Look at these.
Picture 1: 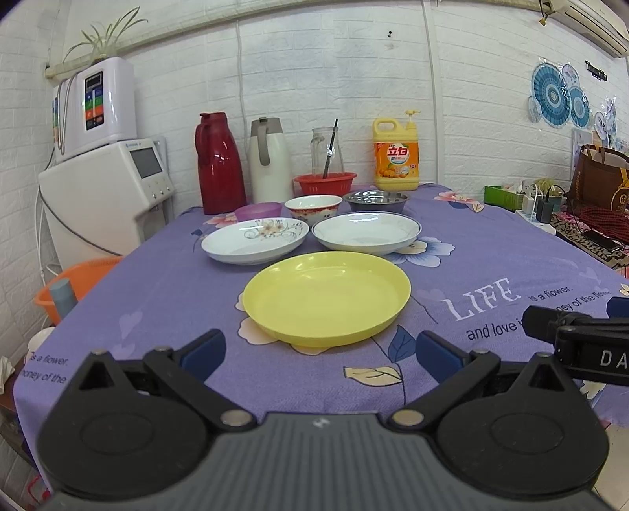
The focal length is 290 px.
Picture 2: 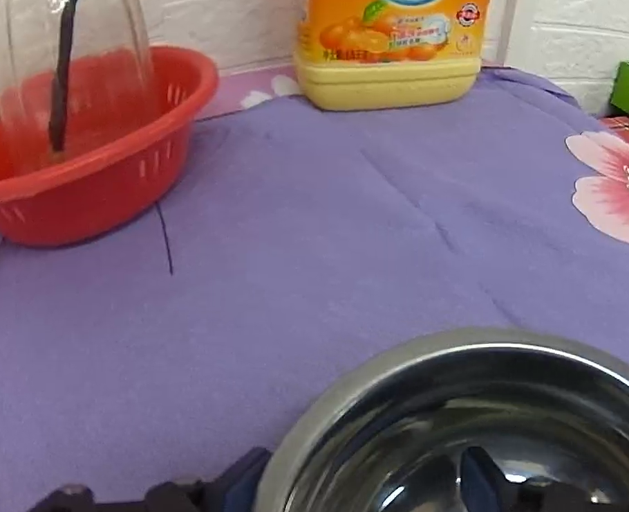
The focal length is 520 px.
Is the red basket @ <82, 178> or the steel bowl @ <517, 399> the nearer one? the steel bowl
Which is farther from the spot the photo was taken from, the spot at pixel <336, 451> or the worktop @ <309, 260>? the worktop @ <309, 260>
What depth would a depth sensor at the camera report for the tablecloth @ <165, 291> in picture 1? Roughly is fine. approx. 37 centimetres
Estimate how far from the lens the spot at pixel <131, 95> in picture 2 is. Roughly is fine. approx. 27 centimetres
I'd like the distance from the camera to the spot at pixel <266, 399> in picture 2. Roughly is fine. approx. 20 centimetres
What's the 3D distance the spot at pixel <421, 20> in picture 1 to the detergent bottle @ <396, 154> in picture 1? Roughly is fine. approx. 58 centimetres
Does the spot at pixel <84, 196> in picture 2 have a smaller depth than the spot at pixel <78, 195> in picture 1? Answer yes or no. yes
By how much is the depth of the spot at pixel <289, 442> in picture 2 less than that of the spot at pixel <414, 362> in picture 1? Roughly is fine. 9 centimetres
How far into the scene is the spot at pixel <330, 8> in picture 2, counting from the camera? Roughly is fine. approx. 32 centimetres
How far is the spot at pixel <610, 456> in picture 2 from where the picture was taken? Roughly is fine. approx. 13 centimetres
